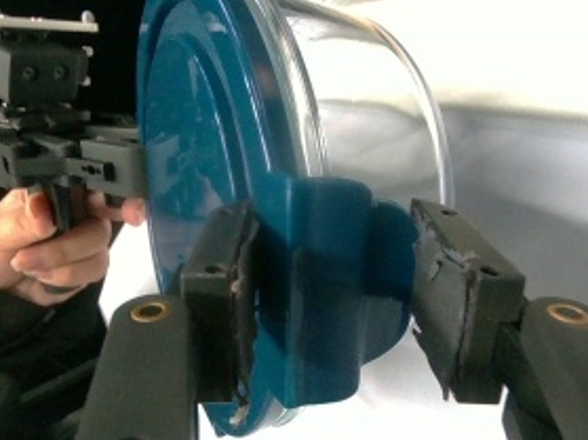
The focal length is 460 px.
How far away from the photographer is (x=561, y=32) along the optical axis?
0.195 m

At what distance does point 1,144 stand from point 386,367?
210 millimetres

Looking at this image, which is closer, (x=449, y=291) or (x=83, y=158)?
(x=449, y=291)

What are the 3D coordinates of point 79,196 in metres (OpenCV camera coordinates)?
(-0.128, -0.014, 0.270)

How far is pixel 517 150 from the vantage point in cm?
20.3

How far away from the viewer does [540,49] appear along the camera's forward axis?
19.9cm

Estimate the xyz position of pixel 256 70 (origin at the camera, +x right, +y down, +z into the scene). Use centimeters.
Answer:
(-0.8, -3.0, 9.3)

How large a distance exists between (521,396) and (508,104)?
0.168 m

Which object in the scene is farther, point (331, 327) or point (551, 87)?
point (551, 87)

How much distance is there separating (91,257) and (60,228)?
34mm

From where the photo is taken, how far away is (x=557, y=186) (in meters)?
0.182

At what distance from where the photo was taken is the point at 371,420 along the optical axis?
199 millimetres

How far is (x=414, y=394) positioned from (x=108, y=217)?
0.204 m

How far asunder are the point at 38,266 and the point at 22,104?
0.305ft

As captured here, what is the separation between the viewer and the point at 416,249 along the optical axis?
0.095 metres

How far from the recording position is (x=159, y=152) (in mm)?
191

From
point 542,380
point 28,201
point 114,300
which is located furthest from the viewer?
point 114,300

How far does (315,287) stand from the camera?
8.5 cm

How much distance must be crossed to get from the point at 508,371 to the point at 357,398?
0.497 ft

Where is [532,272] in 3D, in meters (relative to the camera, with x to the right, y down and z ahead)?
(0.091, 0.020, 0.175)

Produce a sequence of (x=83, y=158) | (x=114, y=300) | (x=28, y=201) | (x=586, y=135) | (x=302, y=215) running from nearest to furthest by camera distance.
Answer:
(x=302, y=215)
(x=586, y=135)
(x=83, y=158)
(x=28, y=201)
(x=114, y=300)

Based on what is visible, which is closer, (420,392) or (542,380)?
(542,380)

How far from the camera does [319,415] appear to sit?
22.1 cm
